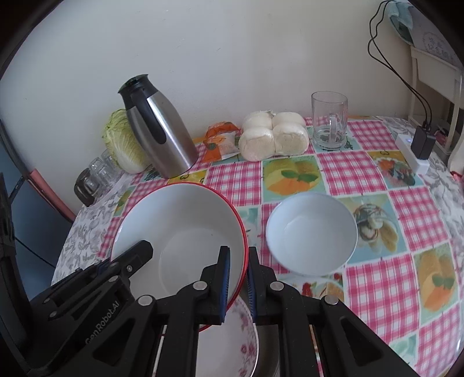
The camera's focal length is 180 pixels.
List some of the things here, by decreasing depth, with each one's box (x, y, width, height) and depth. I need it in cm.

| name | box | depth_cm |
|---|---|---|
| small drinking glass | [88, 157, 16, 15] | 56.0 |
| small drinking glass | [100, 149, 23, 32] | 52.6 |
| clear glass mug | [74, 168, 28, 39] | 50.1 |
| small drinking glass | [92, 164, 22, 24] | 48.8 |
| orange plastic packet | [202, 122, 38, 40] | 40.3 |
| green cabbage | [102, 109, 47, 65] | 39.0 |
| clear glass mug | [311, 91, 37, 59] | 27.2 |
| white bowl | [266, 192, 92, 84] | 22.4 |

